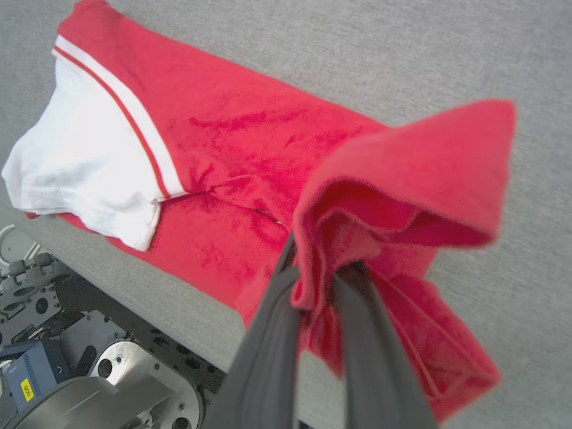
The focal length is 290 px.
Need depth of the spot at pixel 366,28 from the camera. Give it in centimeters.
19.3 cm.
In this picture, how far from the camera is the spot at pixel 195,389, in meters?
0.374 m.
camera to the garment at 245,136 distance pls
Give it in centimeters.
19.2 cm.
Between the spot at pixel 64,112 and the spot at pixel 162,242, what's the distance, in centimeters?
12.4 cm.
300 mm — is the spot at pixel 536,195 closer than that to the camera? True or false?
True.
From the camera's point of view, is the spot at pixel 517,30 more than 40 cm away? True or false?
False.
